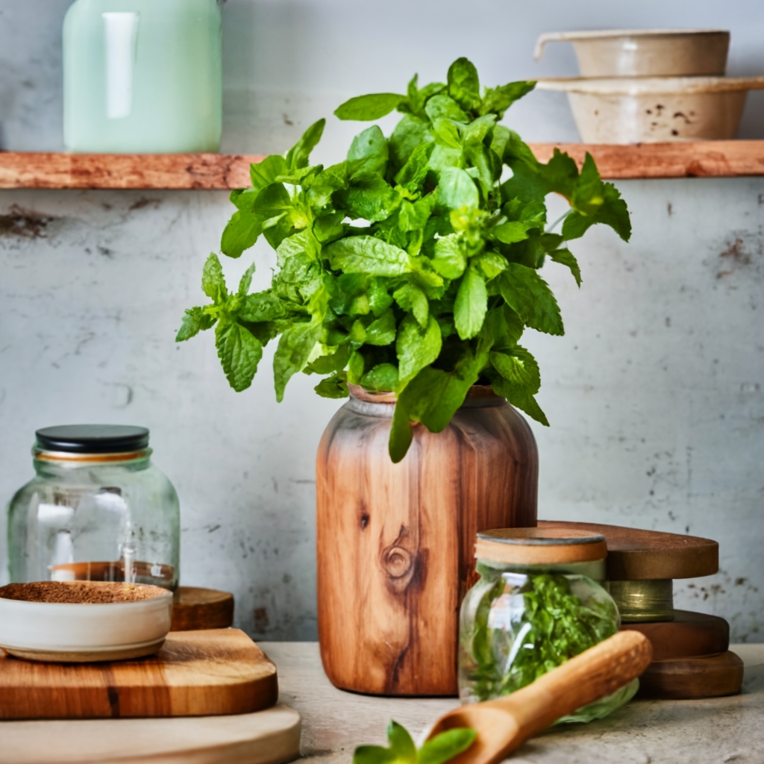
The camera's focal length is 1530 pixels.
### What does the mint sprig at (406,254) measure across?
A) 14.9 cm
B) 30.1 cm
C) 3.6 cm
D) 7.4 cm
B)

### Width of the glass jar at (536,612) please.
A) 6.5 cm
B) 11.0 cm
B)

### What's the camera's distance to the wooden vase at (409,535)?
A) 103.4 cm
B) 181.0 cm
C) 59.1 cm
A)

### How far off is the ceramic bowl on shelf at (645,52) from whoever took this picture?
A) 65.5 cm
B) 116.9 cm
B)

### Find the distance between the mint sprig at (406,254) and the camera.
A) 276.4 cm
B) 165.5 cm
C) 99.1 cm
C)

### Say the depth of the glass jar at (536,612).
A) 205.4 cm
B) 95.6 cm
B)

